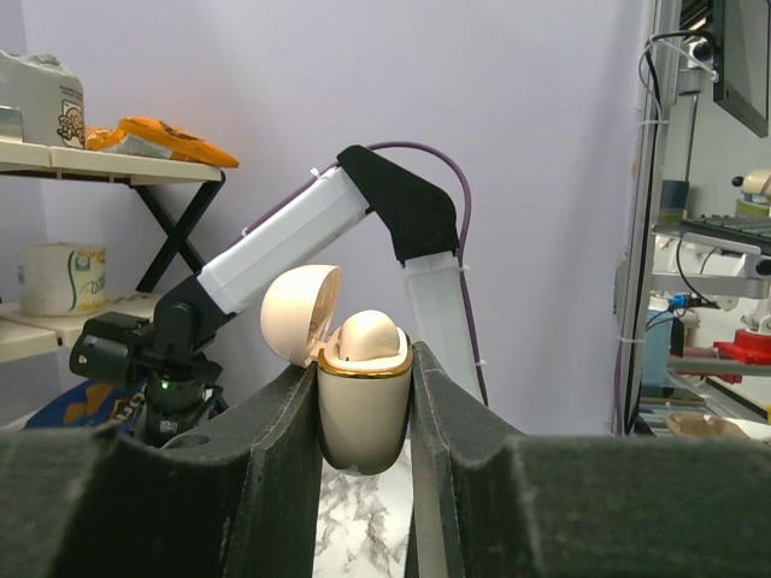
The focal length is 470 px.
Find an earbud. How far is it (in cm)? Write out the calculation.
Location: (368, 331)
Edges: (340, 335), (398, 335)
Apparent span = 398 - 340 = 58 px
True span ≈ 1.5 cm
Distance = focal length × true span / apparent span = 470 × 1.5 / 58 = 12.2 cm
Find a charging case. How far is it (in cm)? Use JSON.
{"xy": [365, 391], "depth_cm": 10.2}
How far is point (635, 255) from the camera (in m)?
0.720
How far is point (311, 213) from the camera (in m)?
0.453
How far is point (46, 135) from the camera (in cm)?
57.6
